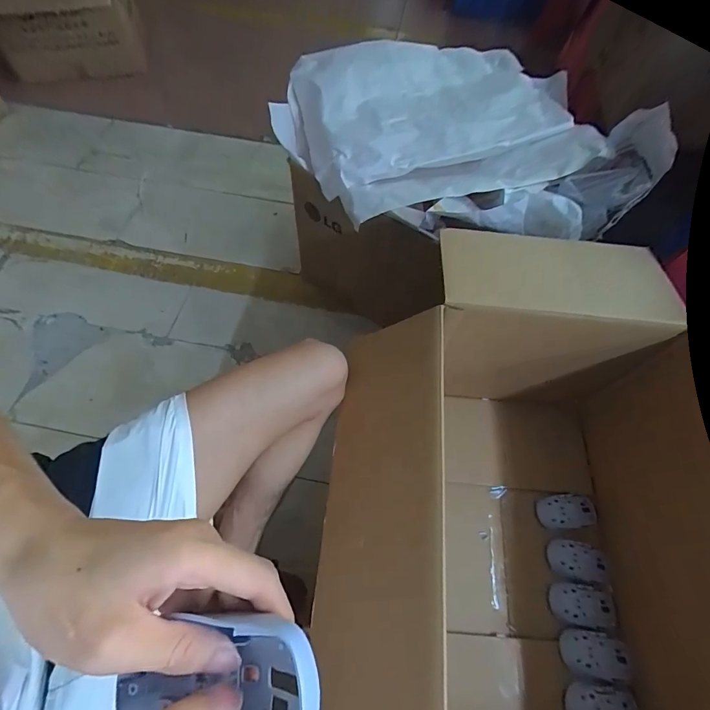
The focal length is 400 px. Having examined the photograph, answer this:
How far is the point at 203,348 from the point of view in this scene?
1.098 meters

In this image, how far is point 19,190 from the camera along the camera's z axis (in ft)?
4.657

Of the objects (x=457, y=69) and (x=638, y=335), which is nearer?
(x=638, y=335)

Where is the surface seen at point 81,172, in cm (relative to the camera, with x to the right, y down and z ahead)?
(-97.6, -65.0, 141.6)

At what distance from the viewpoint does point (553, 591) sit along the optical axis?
646mm

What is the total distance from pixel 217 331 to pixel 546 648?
991mm

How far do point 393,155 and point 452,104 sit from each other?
0.195 meters

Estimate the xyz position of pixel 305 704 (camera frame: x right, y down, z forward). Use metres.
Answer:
(-0.022, 0.154, 0.174)

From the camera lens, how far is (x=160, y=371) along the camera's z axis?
1.066 m

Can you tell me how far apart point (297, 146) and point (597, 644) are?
101.8 centimetres

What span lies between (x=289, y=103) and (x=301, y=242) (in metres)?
0.327

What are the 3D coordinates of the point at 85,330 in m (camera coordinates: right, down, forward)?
(-0.757, -0.070, 1.112)

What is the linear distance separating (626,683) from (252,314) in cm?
105.9

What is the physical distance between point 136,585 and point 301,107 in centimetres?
85.6

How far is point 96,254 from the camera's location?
1.259 m

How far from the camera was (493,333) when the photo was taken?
1.925 feet

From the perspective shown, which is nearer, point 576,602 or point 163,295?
point 576,602

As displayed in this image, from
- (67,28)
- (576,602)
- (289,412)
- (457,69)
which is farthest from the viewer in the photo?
(67,28)

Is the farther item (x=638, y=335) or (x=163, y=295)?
(x=163, y=295)

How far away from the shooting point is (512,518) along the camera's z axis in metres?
0.703

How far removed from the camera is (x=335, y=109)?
748mm

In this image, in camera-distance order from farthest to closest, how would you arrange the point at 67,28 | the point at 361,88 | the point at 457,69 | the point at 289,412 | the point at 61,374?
the point at 67,28 > the point at 61,374 > the point at 457,69 > the point at 361,88 > the point at 289,412

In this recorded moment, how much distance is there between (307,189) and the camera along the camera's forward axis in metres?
0.898
